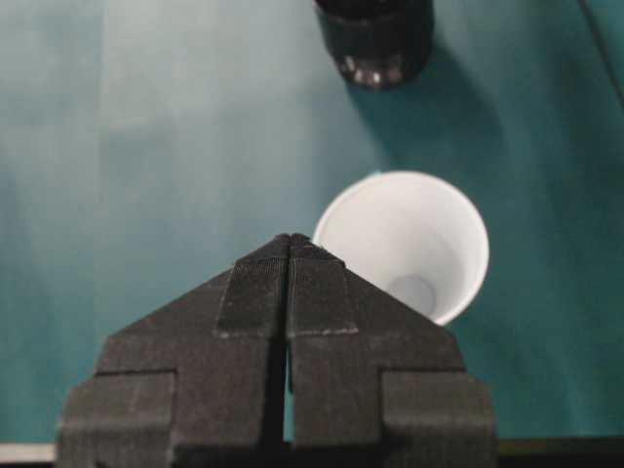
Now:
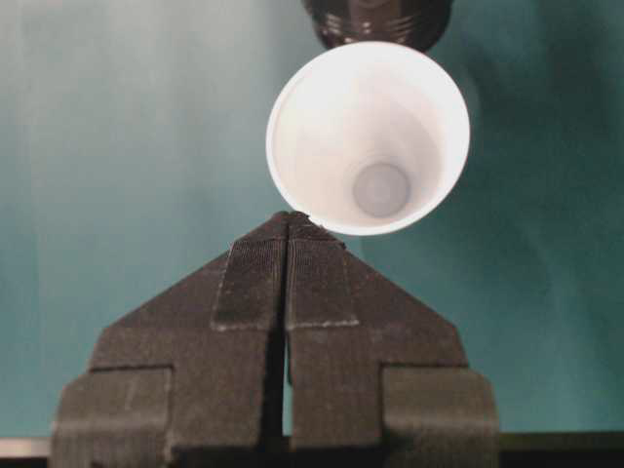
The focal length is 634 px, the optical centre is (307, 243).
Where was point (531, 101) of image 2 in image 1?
[530, 206]
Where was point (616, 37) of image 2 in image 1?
[604, 151]
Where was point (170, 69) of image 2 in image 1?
[210, 177]
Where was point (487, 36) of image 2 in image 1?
[489, 150]
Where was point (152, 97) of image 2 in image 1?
[194, 201]
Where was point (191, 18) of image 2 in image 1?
[230, 134]
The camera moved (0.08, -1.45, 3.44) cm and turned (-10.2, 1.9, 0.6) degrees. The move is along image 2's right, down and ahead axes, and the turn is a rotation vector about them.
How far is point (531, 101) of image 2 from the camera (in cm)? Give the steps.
In image 1: (530, 206)
Lens distortion: small
Without the rotation = (530, 206) rotated by (10.2, -1.9, -0.6) degrees = (511, 89)
Disparity in x = 511 - 531 = -20 px
Pixels from centre = 511 - 307 = 204 px
Depth = (focal length · move right - pixels from centre · move ahead) / disparity = (634 · 0.08 - 204 · 3.44) / (-20) = (50.72 - 701.76) / (-20) = -651.04 / (-20) = 32.6 cm
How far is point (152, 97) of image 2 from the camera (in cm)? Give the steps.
In image 1: (194, 201)
Lens distortion: small
Without the rotation = (194, 201) rotated by (10.2, -1.9, -0.6) degrees = (168, 86)
Disparity in x = 168 - 152 = 16 px
Pixels from centre = 168 - 307 = -139 px
Depth = (focal length · move right - pixels from centre · move ahead) / disparity = (634 · 0.08 - (-139) · 3.44) / 16 = (50.72 - (-478.16)) / 16 = 528.88 / 16 = 33.1 cm
